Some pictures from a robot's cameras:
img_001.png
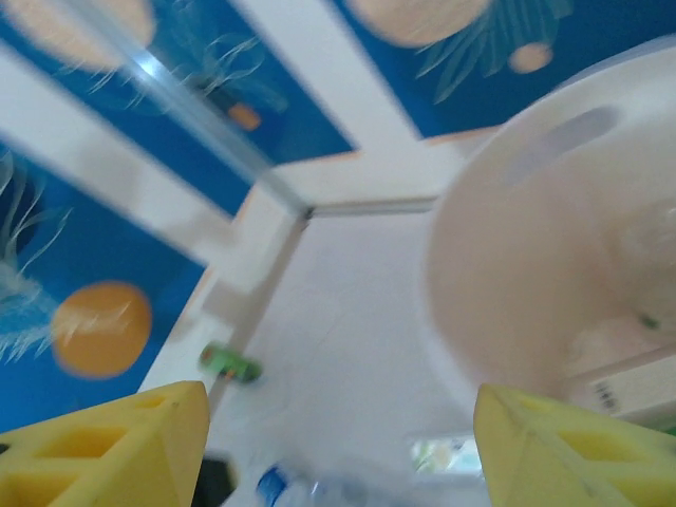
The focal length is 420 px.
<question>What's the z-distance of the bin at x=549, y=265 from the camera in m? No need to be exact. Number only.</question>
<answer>0.39</answer>
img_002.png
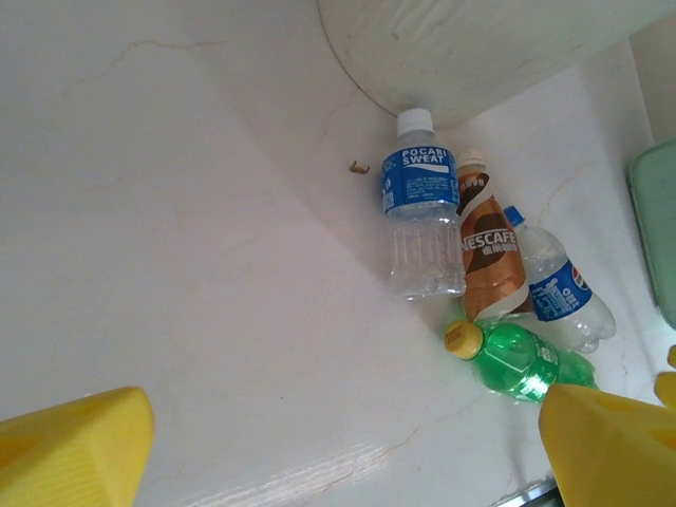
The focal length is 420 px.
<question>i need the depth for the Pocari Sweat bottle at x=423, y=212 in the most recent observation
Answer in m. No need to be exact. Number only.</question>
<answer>0.32</answer>
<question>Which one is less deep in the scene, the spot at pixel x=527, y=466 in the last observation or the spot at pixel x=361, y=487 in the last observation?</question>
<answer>spot at pixel x=361, y=487 in the last observation</answer>
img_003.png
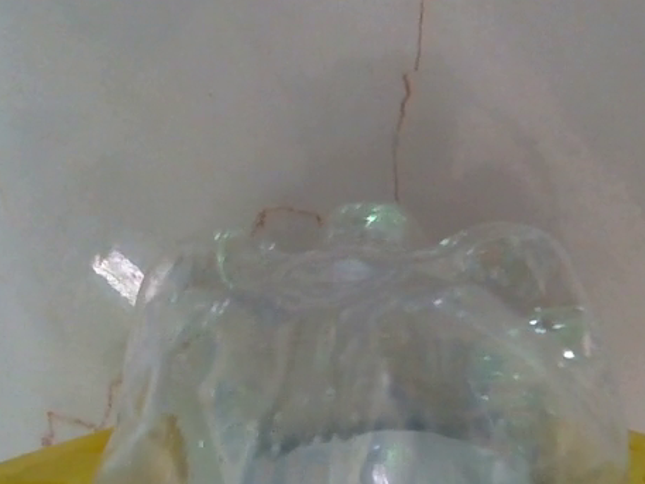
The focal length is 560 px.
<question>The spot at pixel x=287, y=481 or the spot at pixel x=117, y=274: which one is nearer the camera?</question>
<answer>spot at pixel x=287, y=481</answer>
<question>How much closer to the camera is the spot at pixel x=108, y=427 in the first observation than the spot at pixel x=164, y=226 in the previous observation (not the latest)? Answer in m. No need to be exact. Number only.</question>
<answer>0.22</answer>
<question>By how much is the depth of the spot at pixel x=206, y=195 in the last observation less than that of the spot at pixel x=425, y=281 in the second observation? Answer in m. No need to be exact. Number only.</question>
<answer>0.22</answer>
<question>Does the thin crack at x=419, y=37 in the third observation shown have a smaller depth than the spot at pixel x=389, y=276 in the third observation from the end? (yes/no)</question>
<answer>Yes</answer>
